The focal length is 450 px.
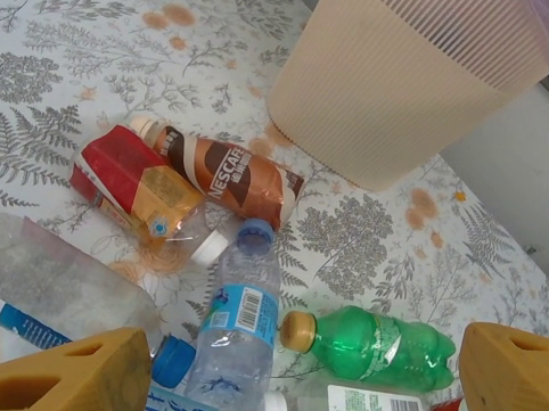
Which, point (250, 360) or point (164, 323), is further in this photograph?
point (164, 323)

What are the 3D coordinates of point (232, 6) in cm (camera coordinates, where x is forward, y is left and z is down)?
(62.2, 5.9, -28.2)

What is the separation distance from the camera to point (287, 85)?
483 mm

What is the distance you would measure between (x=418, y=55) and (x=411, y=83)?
29 millimetres

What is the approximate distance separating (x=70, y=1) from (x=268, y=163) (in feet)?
0.954

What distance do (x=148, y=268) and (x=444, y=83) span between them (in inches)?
11.75

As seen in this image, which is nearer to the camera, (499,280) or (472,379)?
(472,379)

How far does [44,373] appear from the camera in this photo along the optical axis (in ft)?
0.245

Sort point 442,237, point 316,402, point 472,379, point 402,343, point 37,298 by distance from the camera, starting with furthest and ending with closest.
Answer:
point 442,237, point 402,343, point 316,402, point 37,298, point 472,379

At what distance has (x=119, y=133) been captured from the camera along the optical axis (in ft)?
1.140

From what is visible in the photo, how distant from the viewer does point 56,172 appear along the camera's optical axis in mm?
373

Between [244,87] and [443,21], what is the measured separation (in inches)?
10.26

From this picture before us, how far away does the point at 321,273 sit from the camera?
44.9 centimetres

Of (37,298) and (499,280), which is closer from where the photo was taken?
(37,298)

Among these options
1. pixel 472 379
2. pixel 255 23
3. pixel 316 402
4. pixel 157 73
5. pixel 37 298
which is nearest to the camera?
pixel 472 379

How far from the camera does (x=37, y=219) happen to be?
1.139 feet

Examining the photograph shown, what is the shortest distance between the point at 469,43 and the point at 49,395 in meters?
0.379

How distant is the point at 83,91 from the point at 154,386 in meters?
0.283

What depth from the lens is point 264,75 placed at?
1.881 feet

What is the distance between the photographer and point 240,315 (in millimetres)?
301

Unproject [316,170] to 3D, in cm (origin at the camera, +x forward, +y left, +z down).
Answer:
(52.6, -4.9, -4.2)

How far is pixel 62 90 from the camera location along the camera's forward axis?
41.6 centimetres

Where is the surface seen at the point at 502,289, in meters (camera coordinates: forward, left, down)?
(0.580, -0.301, 0.111)
